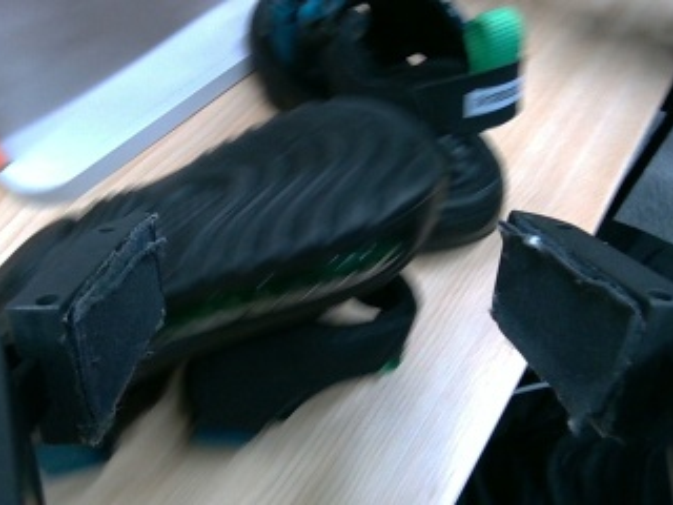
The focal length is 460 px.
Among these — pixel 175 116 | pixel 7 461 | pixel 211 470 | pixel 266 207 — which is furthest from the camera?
pixel 175 116

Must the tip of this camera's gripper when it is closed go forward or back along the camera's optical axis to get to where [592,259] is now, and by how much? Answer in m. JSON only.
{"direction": "back", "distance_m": 0.024}

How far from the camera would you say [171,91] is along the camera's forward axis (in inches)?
10.03

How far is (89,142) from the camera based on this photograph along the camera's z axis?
0.748ft

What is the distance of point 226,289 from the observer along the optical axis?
4.74 inches

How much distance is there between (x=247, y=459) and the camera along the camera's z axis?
0.530ft

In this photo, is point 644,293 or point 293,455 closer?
point 644,293

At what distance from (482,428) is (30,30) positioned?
1.121ft

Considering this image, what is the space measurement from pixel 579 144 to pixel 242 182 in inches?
8.60

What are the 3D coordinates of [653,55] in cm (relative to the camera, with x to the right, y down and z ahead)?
(22.1, -13.8, 33.7)

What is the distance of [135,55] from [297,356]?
0.736 feet

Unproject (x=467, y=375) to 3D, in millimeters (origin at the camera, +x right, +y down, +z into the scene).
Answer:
(53, 50, 189)

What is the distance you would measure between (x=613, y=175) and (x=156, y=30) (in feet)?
0.940

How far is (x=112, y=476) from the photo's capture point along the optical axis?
153mm

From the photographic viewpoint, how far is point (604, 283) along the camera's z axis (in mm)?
79

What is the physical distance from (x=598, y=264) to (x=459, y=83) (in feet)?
0.337

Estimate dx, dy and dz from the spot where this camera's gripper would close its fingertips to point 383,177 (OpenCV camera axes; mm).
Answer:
(18, -18, 32)

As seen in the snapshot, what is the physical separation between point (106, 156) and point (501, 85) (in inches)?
7.26

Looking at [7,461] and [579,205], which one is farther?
[579,205]

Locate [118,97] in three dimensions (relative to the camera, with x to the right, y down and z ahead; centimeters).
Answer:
(-12.3, -8.8, 24.8)

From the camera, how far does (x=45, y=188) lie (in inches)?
8.20

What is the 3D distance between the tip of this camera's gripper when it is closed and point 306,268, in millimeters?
26

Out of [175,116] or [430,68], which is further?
[175,116]

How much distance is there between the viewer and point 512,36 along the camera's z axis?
16.0cm

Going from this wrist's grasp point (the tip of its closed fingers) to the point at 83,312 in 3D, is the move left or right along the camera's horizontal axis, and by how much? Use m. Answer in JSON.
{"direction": "left", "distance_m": 0.035}

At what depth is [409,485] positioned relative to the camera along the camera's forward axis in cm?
16.4

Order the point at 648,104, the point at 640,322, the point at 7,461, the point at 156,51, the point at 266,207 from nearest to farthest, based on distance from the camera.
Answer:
the point at 7,461 → the point at 640,322 → the point at 266,207 → the point at 156,51 → the point at 648,104
